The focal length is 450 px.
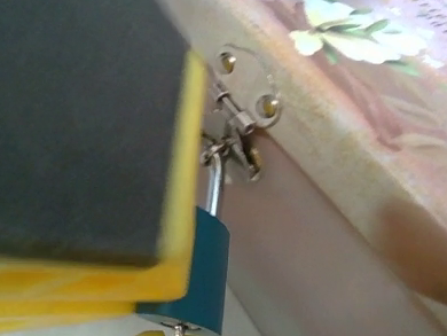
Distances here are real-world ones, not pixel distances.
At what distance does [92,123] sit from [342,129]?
5.2cm

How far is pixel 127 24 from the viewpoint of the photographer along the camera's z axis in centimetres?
5.4

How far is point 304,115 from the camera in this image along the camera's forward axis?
3.40 inches

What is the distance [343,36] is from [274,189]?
0.037 m

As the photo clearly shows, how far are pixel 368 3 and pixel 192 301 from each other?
0.082 meters

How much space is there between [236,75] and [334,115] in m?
0.024

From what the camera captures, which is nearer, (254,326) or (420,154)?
(420,154)

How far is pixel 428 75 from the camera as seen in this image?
0.328 ft

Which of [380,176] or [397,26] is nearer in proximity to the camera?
[380,176]

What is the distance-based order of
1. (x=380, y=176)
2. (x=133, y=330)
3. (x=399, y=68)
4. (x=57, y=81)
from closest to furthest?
(x=57, y=81)
(x=380, y=176)
(x=399, y=68)
(x=133, y=330)

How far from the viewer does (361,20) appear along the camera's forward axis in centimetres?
11.0

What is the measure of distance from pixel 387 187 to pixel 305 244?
0.107 feet

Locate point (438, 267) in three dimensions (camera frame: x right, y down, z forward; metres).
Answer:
(0.033, 0.016, 0.074)

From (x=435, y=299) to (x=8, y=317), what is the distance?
0.066 metres

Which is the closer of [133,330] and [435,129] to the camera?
[435,129]

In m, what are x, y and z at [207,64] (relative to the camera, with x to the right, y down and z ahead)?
(-0.004, -0.023, 0.102)

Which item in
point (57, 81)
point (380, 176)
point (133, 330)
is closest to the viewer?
point (57, 81)

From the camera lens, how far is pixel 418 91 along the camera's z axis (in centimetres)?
9.5

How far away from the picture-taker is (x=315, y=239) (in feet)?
0.333

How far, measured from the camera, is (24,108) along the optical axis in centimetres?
3.7

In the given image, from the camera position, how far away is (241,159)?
109 millimetres

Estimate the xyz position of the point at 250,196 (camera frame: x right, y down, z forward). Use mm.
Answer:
(7, 7, 116)

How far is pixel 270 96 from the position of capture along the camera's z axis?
0.092m
